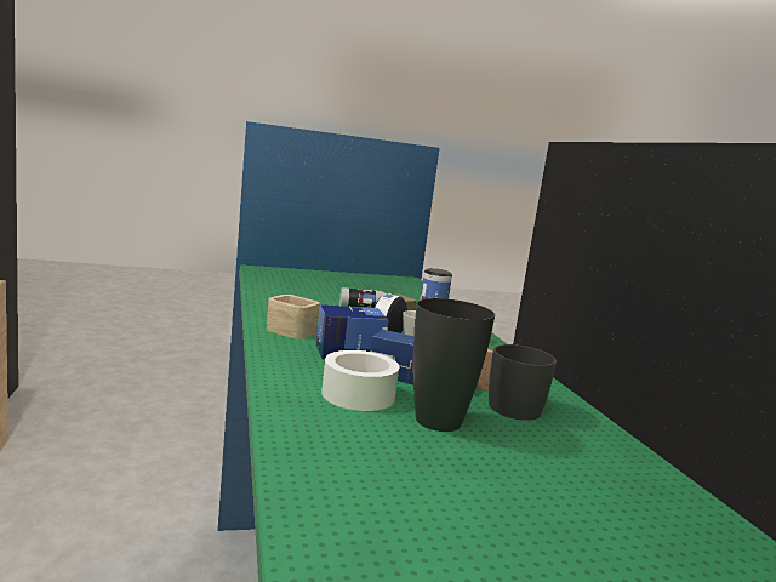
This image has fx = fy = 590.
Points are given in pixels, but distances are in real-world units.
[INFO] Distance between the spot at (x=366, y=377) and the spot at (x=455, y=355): 12.9 cm
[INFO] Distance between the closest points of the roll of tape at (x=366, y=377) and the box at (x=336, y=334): 9.0 cm
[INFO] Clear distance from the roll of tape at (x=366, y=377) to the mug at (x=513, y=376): 13.1 cm
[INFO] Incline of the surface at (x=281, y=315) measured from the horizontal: 90 deg
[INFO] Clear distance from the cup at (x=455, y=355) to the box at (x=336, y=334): 17.9 cm
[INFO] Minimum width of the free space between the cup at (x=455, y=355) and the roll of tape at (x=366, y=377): 3.0 cm
